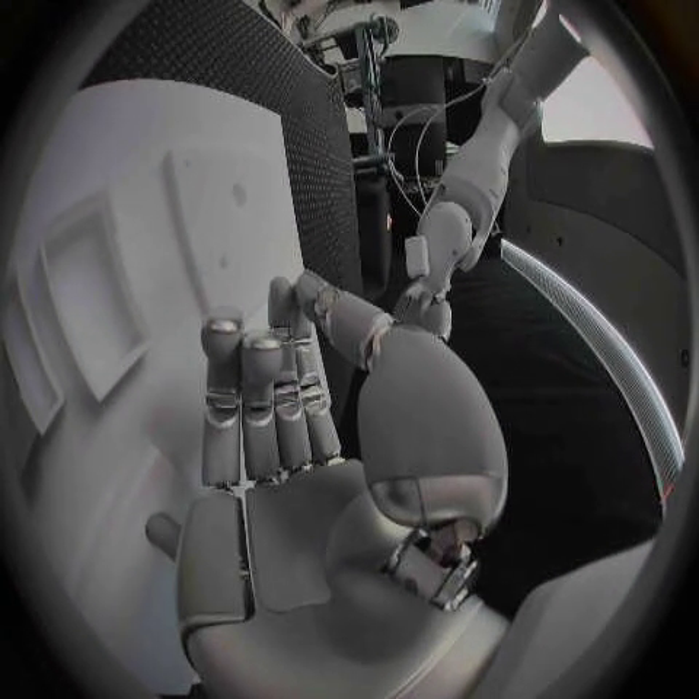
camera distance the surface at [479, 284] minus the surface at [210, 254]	1348 millimetres
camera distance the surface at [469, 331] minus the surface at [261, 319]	876 millimetres
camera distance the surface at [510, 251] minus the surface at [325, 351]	1389 millimetres
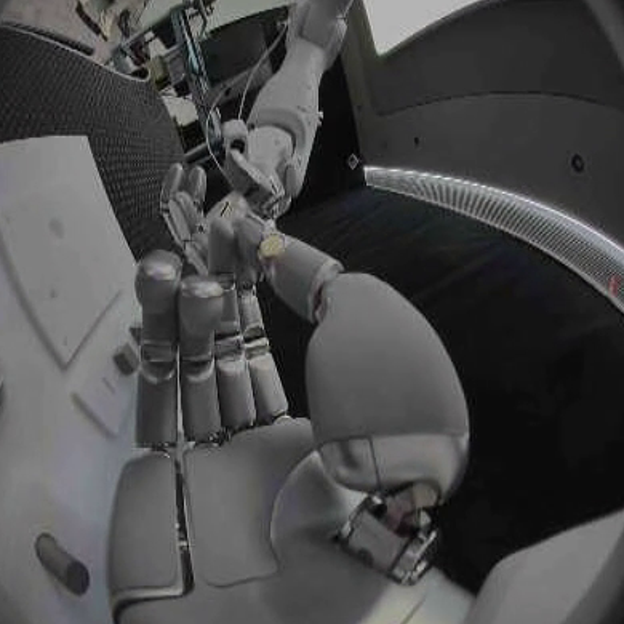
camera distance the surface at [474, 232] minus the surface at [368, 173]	-1348 millimetres
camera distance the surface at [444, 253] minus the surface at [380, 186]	-1241 millimetres
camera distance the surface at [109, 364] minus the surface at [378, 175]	-2136 millimetres
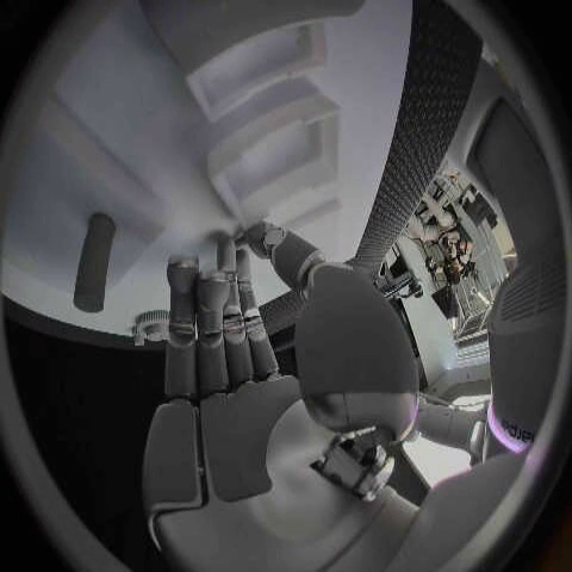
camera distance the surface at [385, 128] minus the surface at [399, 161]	-40 millimetres
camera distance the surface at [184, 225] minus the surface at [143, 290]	-33 millimetres
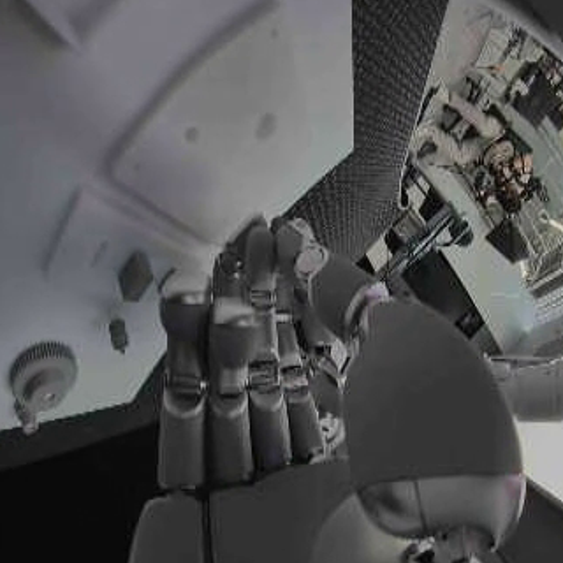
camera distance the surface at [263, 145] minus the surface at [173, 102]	59 millimetres
